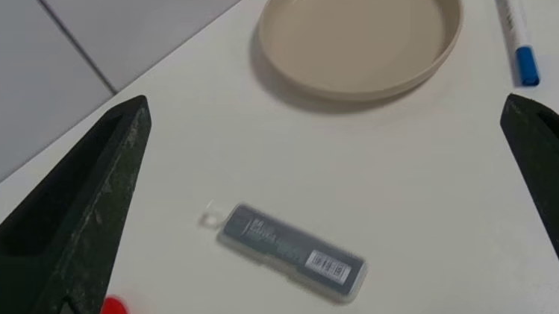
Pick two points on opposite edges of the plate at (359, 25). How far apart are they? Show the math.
Real size ≈ 21.4 cm
Opposite edges: (259, 25), (460, 25)
Apparent size = 460 - 259 = 201 px
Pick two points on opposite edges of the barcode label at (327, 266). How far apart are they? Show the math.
Real size ≈ 3.3 cm
Opposite edges: (309, 257), (347, 276)
Apparent size = √((347 - 309)² + (276 - 257)²) = 42 px
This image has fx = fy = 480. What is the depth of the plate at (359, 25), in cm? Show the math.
Distance = focal length × real size / apparent size = 480 × 21.4 / 201 = 51.1 cm
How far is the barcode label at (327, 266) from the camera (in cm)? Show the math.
Distance = focal length × real size / apparent size = 480 × 3.3 / 42 = 37.7 cm
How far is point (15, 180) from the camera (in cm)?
52.0
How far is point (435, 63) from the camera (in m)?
0.45
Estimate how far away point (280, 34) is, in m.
0.55
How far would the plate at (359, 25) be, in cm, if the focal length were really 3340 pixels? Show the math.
Distance = focal length × real size / apparent size = 3340 × 21.4 / 201 = 355.6 cm
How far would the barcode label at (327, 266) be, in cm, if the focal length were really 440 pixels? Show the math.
Distance = focal length × real size / apparent size = 440 × 3.3 / 42 = 34.6 cm
